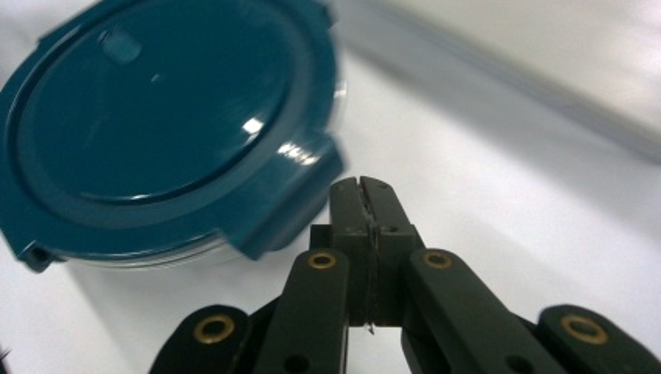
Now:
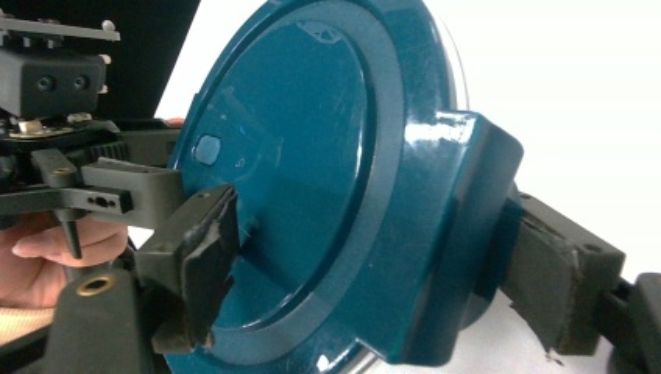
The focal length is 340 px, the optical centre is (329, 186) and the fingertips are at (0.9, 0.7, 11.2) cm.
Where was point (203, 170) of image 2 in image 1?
[105, 64]
